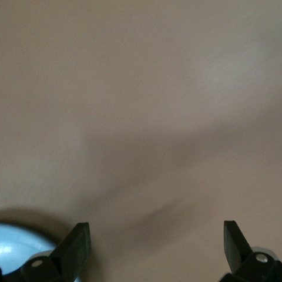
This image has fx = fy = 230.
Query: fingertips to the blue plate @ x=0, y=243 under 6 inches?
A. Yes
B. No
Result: B
